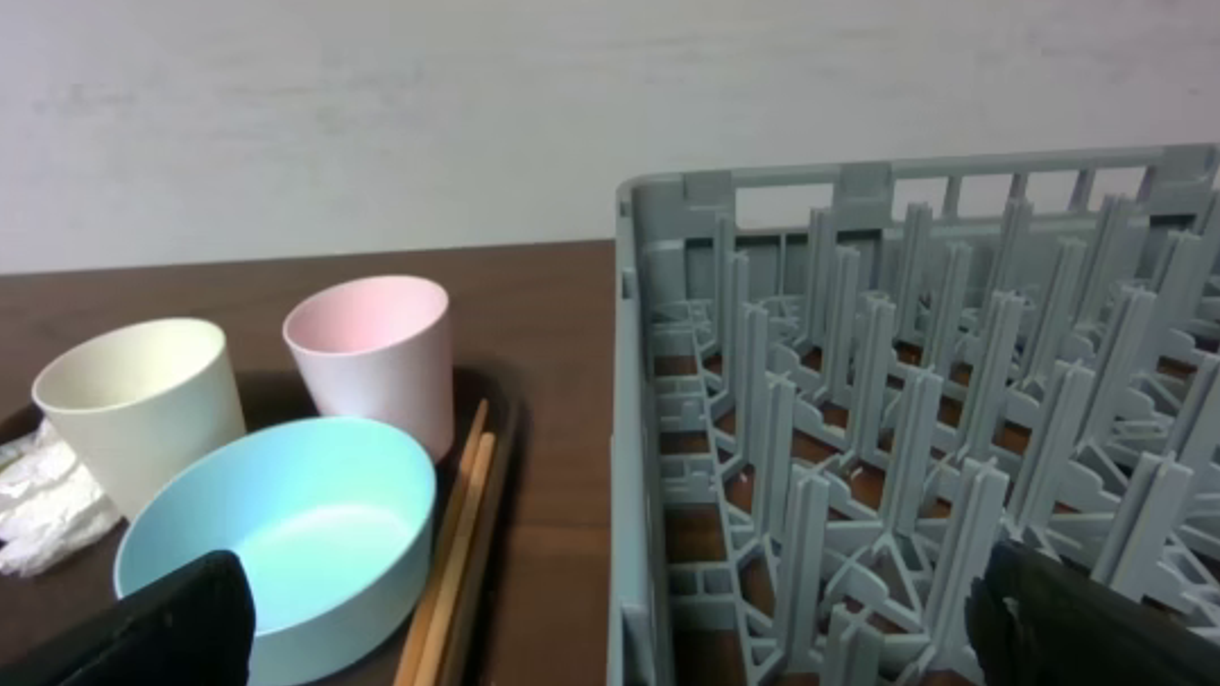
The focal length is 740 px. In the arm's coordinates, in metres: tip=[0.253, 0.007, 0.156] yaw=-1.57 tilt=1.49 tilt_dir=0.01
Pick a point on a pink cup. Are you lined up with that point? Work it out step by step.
Pink cup: pixel (347, 324)
Spot straight below the gripper: below the picture
Offset right in the picture ≈ -0.137 m
Offset up in the picture ≈ 0.260 m
Picture right, in the arm's axes = (cos(yaw), sin(yaw)) = (cos(-1.57), sin(-1.57)) = (0.001, -1.000)
Picture up, in the arm's axes = (-sin(yaw), cos(yaw)) = (1.000, 0.001)
Move = offset right × picture right + offset up × picture up = -0.137 × (0.001, -1.000) + 0.260 × (1.000, 0.001) = (0.260, 0.137) m
New position = tip + move = (0.253, 0.007) + (0.260, 0.137) = (0.513, 0.144) m
Distance to move = √(0.260² + 0.137²) = 0.294 m
Lined up (within 0.02 m)? 0.294 ≥ 0.02, so no
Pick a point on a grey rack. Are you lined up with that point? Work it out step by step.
Grey rack: pixel (920, 383)
Spot straight below the gripper: below the picture
Offset right in the picture ≈ 0.110 m
Offset up in the picture ≈ 0.163 m
Picture right, in the arm's axes = (cos(yaw), sin(yaw)) = (cos(-1.57), sin(-1.57)) = (0.001, -1.000)
Picture up, in the arm's axes = (-sin(yaw), cos(yaw)) = (1.000, 0.001)
Move = offset right × picture right + offset up × picture up = 0.110 × (0.001, -1.000) + 0.163 × (1.000, 0.001) = (0.163, -0.110) m
New position = tip + move = (0.253, 0.007) + (0.163, -0.110) = (0.416, -0.103) m
Distance to move = √(0.163² + (-0.110)²) = 0.197 m
Lined up (within 0.02 m)? 0.197 ≥ 0.02, so no
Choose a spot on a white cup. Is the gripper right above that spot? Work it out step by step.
White cup: pixel (136, 433)
Spot straight below the gripper: below the picture
Offset right in the picture ≈ -0.201 m
Offset up in the picture ≈ 0.176 m
Picture right, in the arm's axes = (cos(yaw), sin(yaw)) = (cos(-1.57), sin(-1.57)) = (0.001, -1.000)
Picture up, in the arm's axes = (-sin(yaw), cos(yaw)) = (1.000, 0.001)
Move = offset right × picture right + offset up × picture up = -0.201 × (0.001, -1.000) + 0.176 × (1.000, 0.001) = (0.176, 0.201) m
New position = tip + move = (0.253, 0.007) + (0.176, 0.201) = (0.429, 0.208) m
Distance to move = √(0.176² + 0.201²) = 0.267 m
Lined up (within 0.02 m)? 0.267 ≥ 0.02, so no
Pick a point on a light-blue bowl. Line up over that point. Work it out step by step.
Light-blue bowl: pixel (306, 496)
Spot straight below the gripper: below the picture
Offset right in the picture ≈ -0.148 m
Offset up in the picture ≈ 0.191 m
Picture right, in the arm's axes = (cos(yaw), sin(yaw)) = (cos(-1.57), sin(-1.57)) = (0.001, -1.000)
Picture up, in the arm's axes = (-sin(yaw), cos(yaw)) = (1.000, 0.001)
Move = offset right × picture right + offset up × picture up = -0.148 × (0.001, -1.000) + 0.191 × (1.000, 0.001) = (0.191, 0.148) m
New position = tip + move = (0.253, 0.007) + (0.191, 0.148) = (0.444, 0.155) m
Distance to move = √(0.191² + 0.148²) = 0.242 m
Lined up already (within 0.02 m)? 0.242 ≥ 0.02, so no
